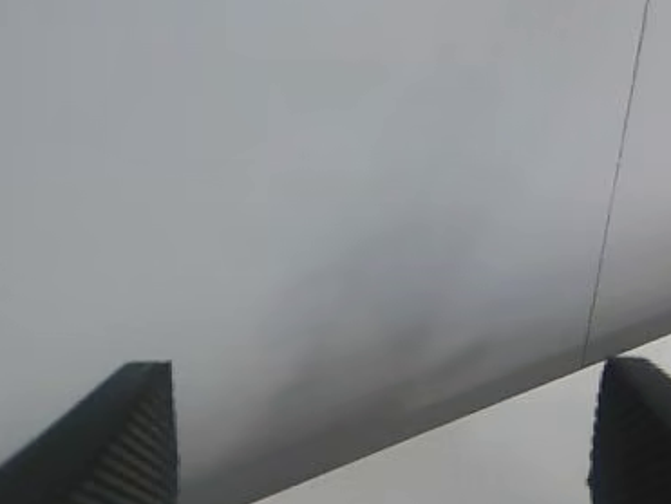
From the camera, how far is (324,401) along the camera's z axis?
59.7 cm

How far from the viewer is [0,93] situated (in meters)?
0.371

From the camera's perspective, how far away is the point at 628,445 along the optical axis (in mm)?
108

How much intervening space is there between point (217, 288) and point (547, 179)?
200mm

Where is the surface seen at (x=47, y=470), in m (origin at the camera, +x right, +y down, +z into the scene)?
(-0.027, 0.021, 0.094)

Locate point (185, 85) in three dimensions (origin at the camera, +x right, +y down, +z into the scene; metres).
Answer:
(-0.063, -0.071, 0.401)

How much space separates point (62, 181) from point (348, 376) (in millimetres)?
244

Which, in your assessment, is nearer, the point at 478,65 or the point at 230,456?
the point at 478,65

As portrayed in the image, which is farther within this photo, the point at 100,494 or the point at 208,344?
the point at 208,344

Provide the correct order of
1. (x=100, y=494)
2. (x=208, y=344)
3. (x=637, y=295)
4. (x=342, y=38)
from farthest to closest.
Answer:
(x=637, y=295) → (x=208, y=344) → (x=342, y=38) → (x=100, y=494)

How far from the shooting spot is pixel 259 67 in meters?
0.410

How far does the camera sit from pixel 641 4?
1.579ft

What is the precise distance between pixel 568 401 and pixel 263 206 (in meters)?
0.206

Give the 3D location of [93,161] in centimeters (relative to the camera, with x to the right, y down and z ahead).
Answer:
(-10.3, -3.9, 40.9)

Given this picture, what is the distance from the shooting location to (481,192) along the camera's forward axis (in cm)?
52.5

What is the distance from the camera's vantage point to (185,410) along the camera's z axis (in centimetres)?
54.7

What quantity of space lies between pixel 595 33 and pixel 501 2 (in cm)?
6.9

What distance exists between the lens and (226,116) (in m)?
0.420

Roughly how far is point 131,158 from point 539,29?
0.210 meters

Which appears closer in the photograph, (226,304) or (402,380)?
(226,304)

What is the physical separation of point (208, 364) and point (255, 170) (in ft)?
0.434

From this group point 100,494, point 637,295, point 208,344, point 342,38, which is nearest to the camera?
point 100,494

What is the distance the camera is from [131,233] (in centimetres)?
44.3
